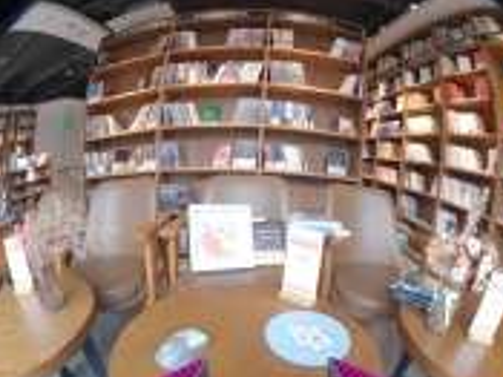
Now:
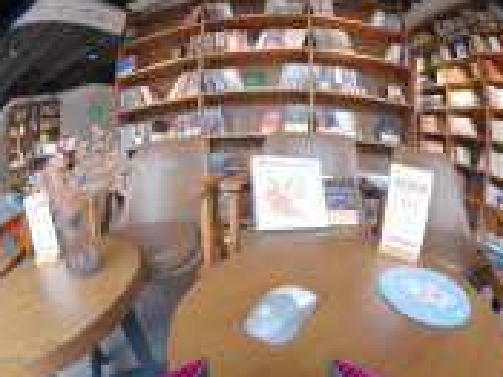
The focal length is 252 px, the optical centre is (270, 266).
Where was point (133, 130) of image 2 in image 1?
[97, 159]
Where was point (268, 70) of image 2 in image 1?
[224, 104]
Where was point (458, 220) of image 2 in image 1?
[391, 252]
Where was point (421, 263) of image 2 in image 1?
[315, 307]
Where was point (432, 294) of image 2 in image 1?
[312, 338]
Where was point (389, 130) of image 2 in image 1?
[337, 162]
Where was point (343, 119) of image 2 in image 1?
[290, 153]
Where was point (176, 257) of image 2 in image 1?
[124, 293]
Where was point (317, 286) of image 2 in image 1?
[214, 329]
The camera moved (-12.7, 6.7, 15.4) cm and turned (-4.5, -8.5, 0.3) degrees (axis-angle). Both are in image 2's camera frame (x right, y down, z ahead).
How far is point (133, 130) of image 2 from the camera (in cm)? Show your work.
In image 1: (97, 159)
Lens distortion: too large to triangulate
Estimated depth ~ 172.8 cm
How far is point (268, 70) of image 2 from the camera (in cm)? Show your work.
In image 1: (224, 104)
Lens distortion: too large to triangulate
Estimated depth ~ 167.5 cm
